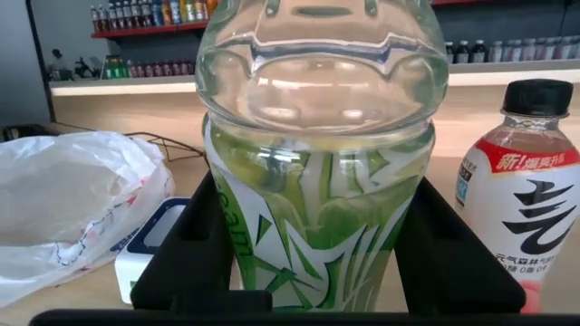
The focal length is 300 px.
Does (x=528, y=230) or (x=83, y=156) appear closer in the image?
(x=528, y=230)

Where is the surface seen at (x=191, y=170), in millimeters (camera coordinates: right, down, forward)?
(-206, 18, 634)

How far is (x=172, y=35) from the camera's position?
213.5cm

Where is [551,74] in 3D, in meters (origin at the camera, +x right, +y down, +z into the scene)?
(0.358, -0.120, 0.409)

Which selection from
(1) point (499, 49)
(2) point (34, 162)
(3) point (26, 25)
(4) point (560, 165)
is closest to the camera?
(4) point (560, 165)

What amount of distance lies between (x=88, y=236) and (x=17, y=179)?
232 millimetres

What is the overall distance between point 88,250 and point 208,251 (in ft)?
1.192

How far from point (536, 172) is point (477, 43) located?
1973 mm

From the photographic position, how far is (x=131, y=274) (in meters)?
0.289

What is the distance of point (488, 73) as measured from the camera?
0.437 m

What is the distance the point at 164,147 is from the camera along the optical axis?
30.50 inches

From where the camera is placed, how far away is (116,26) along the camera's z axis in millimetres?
1950

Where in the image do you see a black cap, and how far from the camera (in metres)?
(537, 98), 0.171 metres

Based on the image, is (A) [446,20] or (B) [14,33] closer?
(B) [14,33]

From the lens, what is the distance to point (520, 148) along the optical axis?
174 mm

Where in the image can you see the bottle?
(322,172)

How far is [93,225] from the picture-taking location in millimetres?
363

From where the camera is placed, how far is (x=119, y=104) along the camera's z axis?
793 millimetres

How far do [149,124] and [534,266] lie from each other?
2.679ft
